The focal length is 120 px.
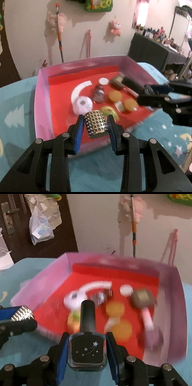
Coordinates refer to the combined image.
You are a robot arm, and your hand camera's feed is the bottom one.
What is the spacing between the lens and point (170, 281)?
0.268m

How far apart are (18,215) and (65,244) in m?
0.626

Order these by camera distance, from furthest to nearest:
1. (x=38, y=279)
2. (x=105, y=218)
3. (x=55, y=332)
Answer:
(x=105, y=218) > (x=38, y=279) > (x=55, y=332)

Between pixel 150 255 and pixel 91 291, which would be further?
pixel 150 255

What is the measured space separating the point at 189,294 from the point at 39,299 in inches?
15.35

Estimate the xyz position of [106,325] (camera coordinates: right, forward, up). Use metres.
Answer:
(0.021, 0.222, -0.064)

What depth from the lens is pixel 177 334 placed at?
0.497 feet

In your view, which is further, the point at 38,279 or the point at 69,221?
the point at 69,221

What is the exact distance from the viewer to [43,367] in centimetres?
6.1

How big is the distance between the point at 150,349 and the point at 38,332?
0.687ft

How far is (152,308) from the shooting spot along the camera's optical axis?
0.233 m

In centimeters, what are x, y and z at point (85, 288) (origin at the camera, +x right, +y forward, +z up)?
(-2.5, 31.0, 0.4)

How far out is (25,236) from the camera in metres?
0.745

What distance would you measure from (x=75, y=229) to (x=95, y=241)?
0.263m

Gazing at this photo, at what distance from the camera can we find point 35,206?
0.699 meters

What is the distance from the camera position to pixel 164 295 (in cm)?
26.4

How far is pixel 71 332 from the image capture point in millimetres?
215
